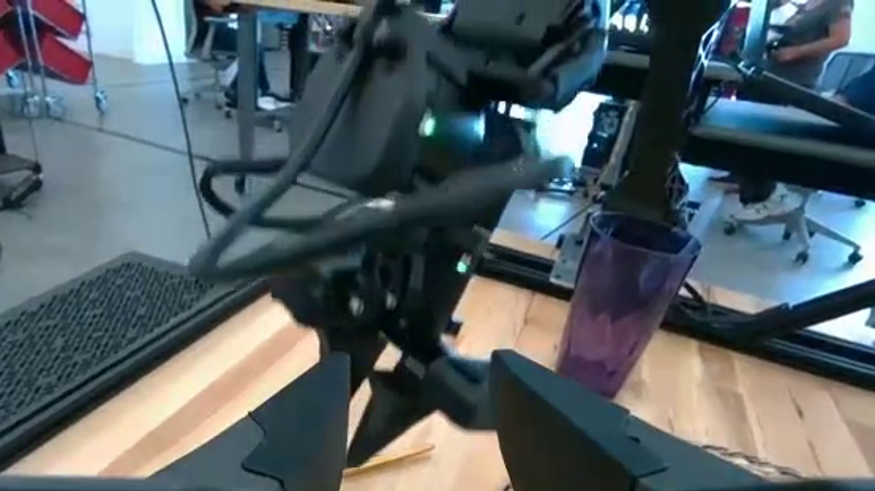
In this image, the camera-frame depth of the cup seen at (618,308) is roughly 43 centimeters.
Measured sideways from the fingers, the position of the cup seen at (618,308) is 19 centimeters to the right.
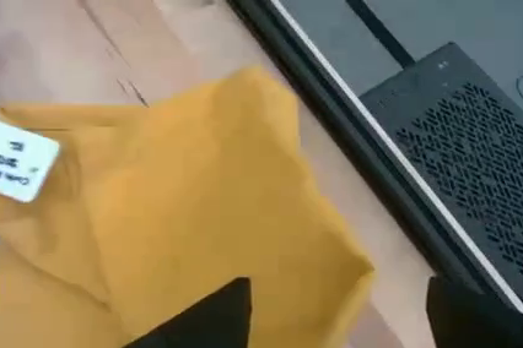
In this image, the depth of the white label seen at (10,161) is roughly 21 centimeters.
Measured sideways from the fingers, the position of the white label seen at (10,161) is 16 centimeters to the left.
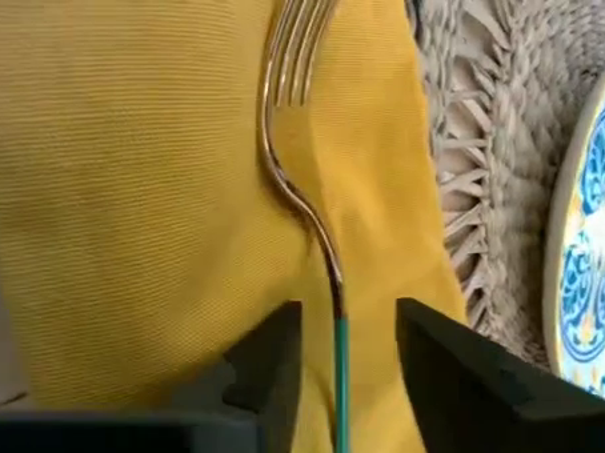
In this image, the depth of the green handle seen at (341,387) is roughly 12 centimeters.
